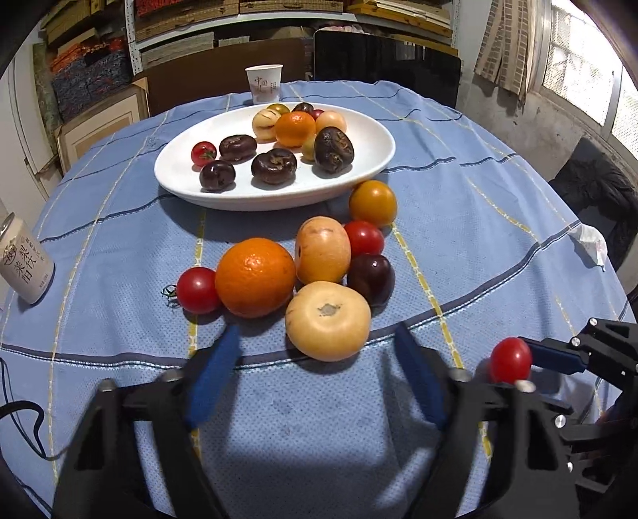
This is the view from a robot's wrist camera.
Operator: depth from camera for the surface at 298,407
Robot: 11 centimeters
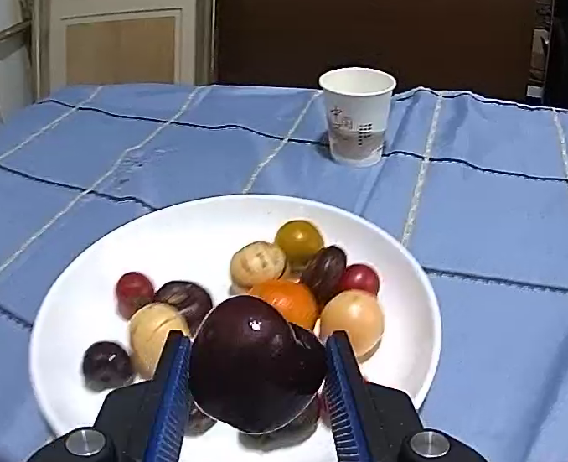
Operator: depth from camera for the surface at 529,320
Robot: 34 centimeters
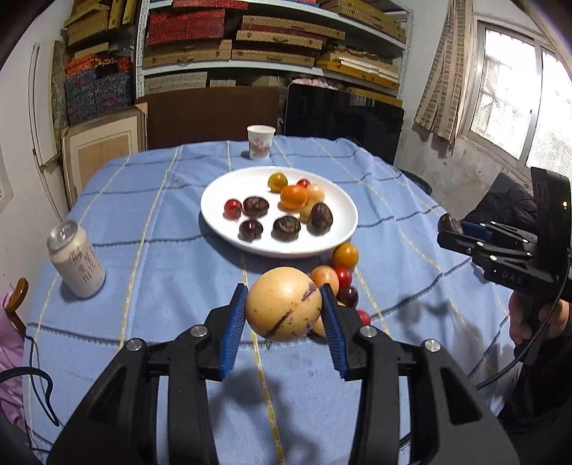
Operator: depth from camera for the surface at 121,345
Robot: 17 centimeters
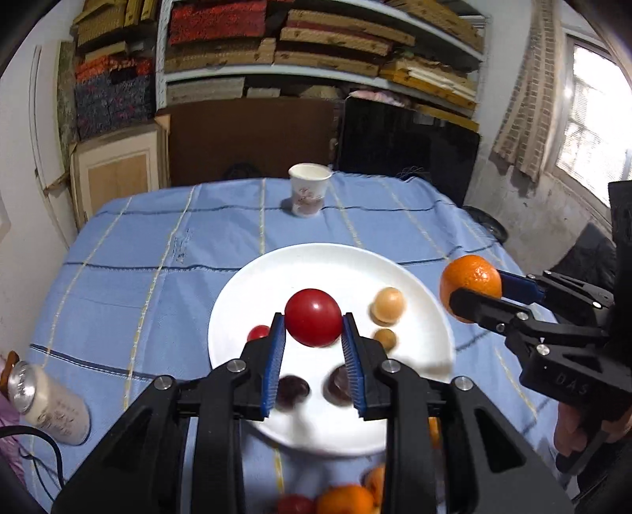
Operator: depth from camera for the surface at 301,431
Robot: 16 centimeters
